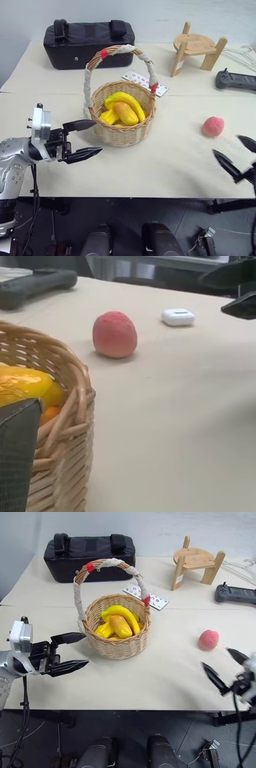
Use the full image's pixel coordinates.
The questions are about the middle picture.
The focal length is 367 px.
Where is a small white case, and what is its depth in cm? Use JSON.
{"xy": [178, 318], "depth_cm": 63.0}
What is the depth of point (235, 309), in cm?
37.0
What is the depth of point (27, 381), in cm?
22.4
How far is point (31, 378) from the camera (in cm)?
22.8
